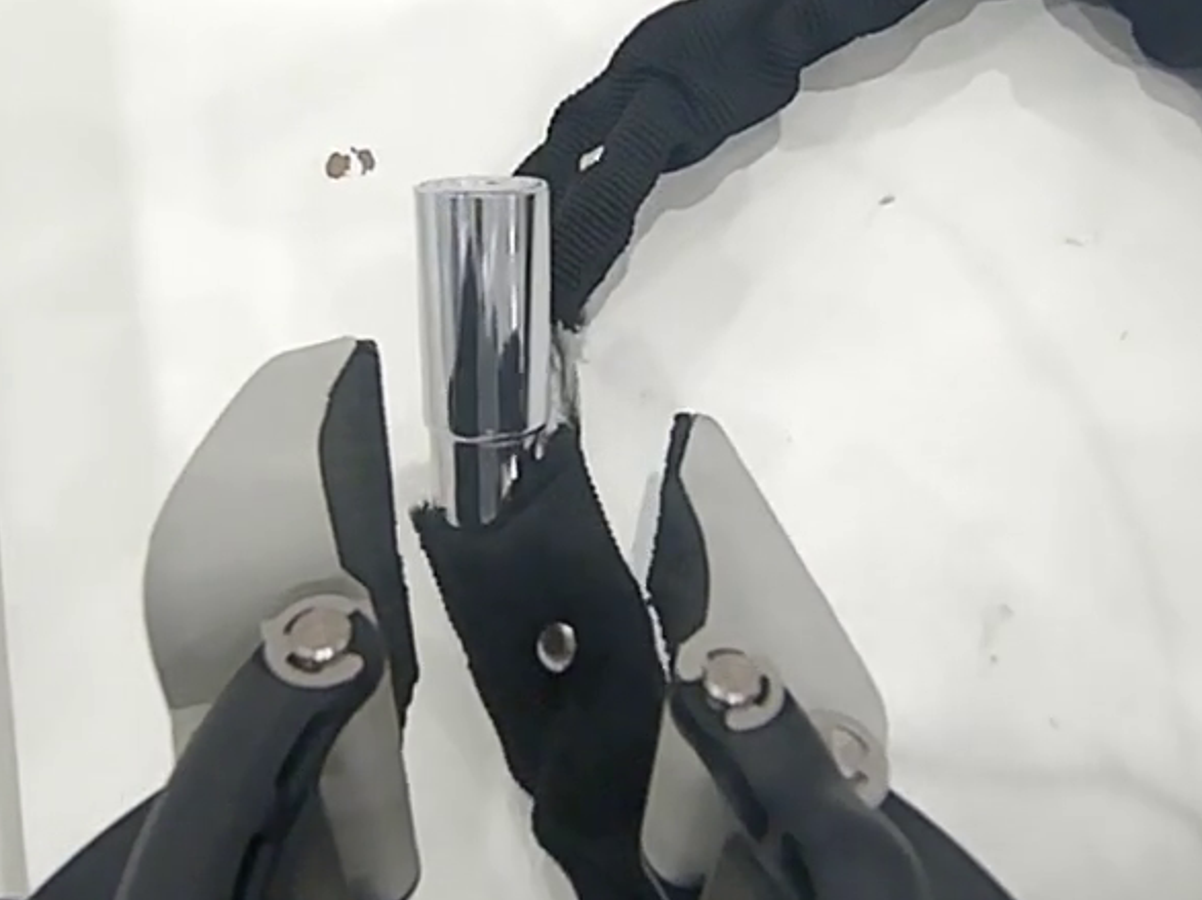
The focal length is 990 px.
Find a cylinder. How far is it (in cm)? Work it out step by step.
Position in the image: (485, 238)
Opposite edges: (480, 180), (495, 518)
Apparent span = sqrt((495 - 480)^2 + (518 - 180)^2) = 338 px
Real span ≈ 4.5 cm
Depth = focal length * real span / apparent span = 990 * 4.5 / 338 = 13.2 cm
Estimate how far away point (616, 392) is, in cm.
16.5
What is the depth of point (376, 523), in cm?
10.7
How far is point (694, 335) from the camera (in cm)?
16.5
